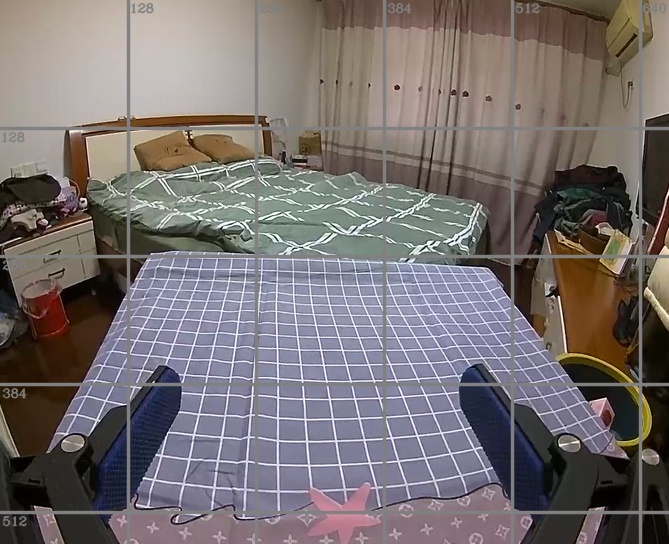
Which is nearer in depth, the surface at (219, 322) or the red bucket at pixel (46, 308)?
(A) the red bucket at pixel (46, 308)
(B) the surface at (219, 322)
B
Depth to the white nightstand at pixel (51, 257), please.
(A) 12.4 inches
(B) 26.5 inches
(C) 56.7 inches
C
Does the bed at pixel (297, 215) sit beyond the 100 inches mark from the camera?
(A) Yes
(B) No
B
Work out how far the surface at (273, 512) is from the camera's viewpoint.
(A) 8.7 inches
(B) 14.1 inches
A
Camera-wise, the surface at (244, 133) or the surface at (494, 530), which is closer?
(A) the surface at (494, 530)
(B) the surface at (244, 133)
A
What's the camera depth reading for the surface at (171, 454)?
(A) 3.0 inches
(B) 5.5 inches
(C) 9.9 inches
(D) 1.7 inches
C
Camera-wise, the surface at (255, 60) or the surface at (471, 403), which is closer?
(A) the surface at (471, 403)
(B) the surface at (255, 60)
A
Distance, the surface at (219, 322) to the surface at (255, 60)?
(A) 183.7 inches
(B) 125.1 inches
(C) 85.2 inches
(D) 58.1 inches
B
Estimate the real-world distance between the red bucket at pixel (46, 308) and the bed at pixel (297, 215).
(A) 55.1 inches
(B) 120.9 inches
A
